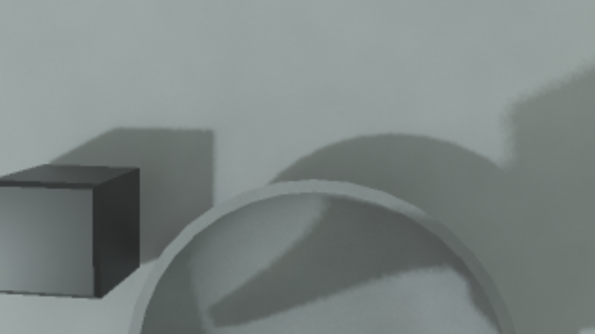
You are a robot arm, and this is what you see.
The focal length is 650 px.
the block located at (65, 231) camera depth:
6.3 inches
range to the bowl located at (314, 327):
7.1 inches
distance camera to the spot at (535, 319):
7.0 inches
